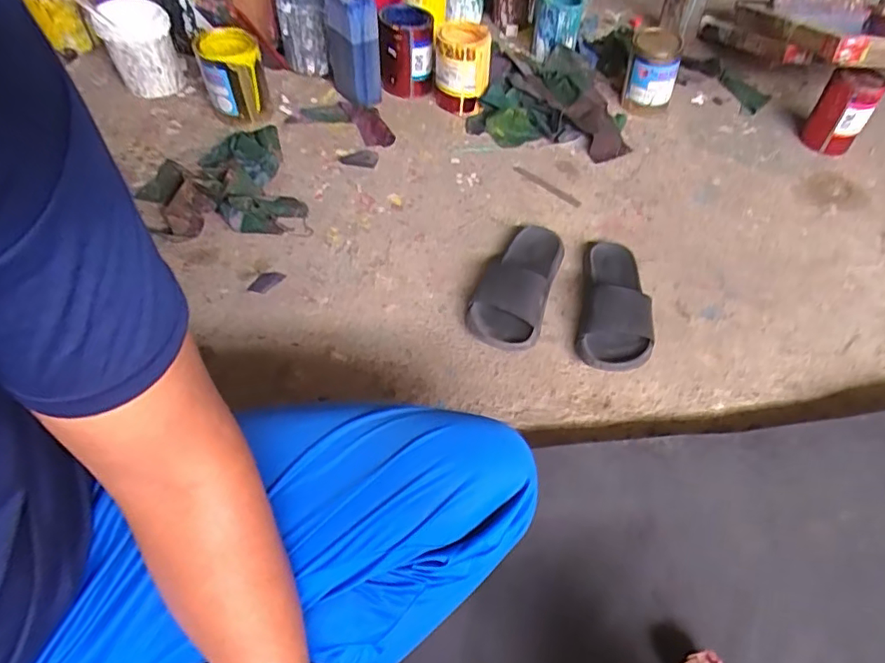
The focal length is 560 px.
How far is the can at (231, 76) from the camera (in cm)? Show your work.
Opposite edges: (221, 27), (251, 127)
Real size ≈ 19.2 cm
Size in pixels = √((251 − 221)² + (127 − 27)²) = 104 px
Distance from the camera = focal length × real size / size in pixels = 560 × 19.2 / 104 = 103.4 cm
